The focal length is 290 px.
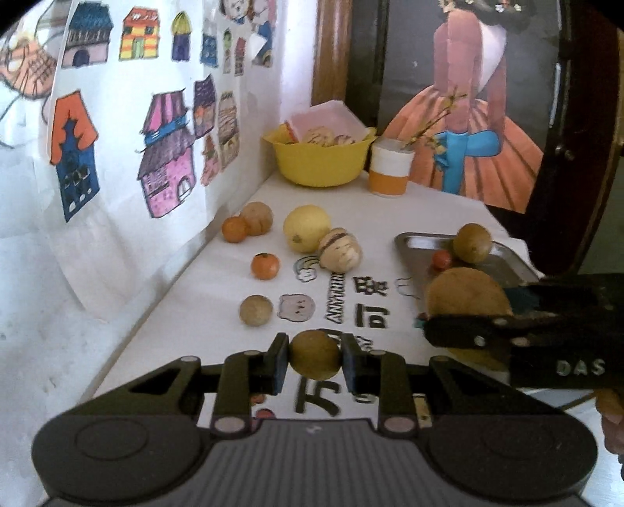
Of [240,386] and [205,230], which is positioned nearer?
[240,386]

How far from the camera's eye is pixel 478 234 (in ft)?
1.075

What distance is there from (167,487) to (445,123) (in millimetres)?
950

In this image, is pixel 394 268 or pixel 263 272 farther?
pixel 394 268

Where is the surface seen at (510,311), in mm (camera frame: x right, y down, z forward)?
(114, 24, 138)

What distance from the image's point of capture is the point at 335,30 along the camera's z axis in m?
0.463

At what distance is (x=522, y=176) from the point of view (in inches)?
30.11

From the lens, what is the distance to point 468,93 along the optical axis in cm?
66.0

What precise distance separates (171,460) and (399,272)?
1.037 ft

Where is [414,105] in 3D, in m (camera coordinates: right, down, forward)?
(0.301, -0.491, 0.719)

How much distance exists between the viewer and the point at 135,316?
221 millimetres

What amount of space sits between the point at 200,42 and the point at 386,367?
0.310 m

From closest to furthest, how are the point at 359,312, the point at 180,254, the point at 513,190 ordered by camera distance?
the point at 359,312
the point at 180,254
the point at 513,190

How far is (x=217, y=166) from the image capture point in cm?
31.5

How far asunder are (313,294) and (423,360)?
124 mm

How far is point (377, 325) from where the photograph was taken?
0.255 metres

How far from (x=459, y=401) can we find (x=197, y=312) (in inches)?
9.26

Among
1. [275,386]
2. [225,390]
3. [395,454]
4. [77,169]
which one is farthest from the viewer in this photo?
[77,169]

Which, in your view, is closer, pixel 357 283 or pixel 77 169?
pixel 77 169

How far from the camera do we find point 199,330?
23.2 cm

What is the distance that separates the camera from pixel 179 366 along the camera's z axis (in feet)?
0.294

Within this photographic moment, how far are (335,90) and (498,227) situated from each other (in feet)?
1.476

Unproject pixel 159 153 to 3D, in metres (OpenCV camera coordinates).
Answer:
(-0.132, -0.101, 0.207)
